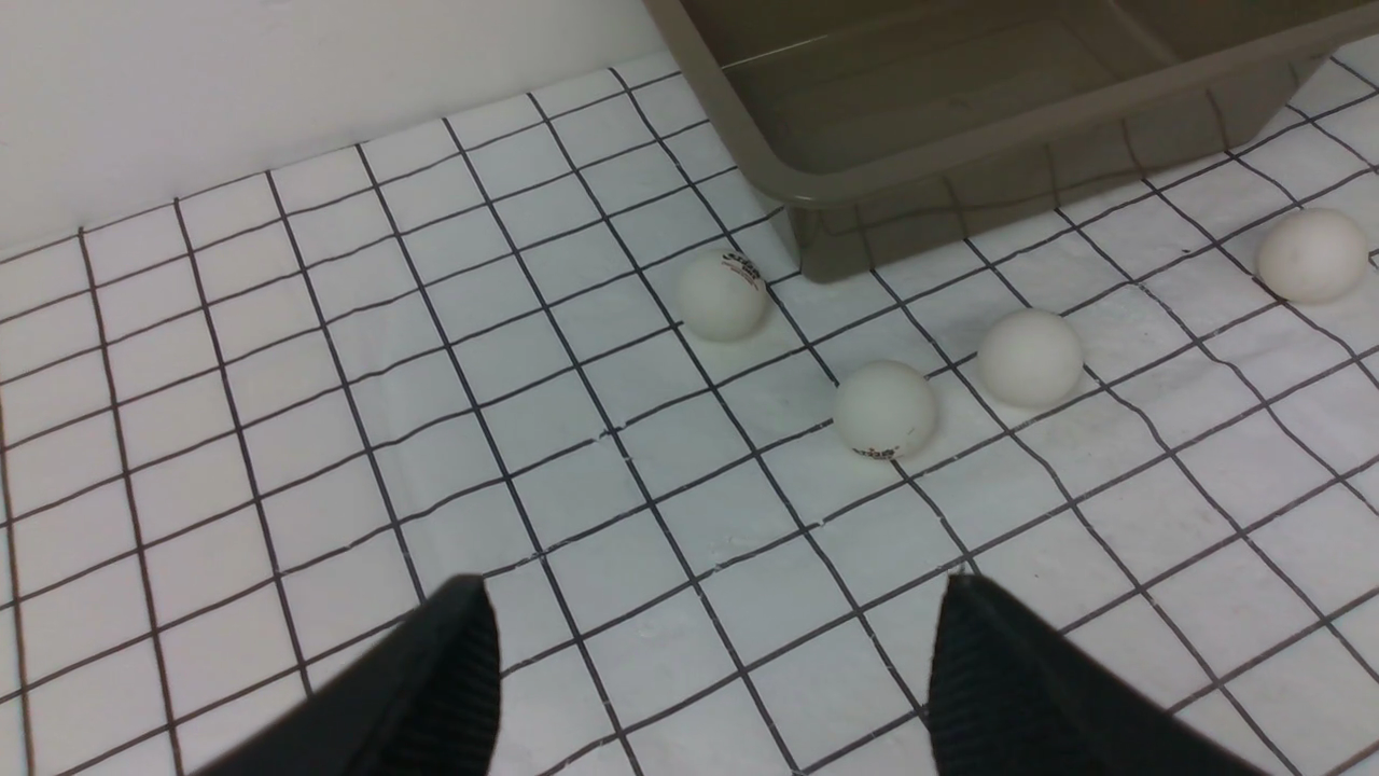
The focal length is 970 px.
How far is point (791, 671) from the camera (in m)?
0.351
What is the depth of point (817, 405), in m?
0.415
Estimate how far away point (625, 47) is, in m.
0.550
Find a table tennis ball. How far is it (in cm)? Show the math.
Location: (883, 405)
Edge pixels: (835, 410), (936, 410)
Apparent size = 936 - 835 = 101 px
Actual size ~ 4.0 cm
Depth = focal length * actual size / apparent size = 970 * 4.0 / 101 = 38.4 cm
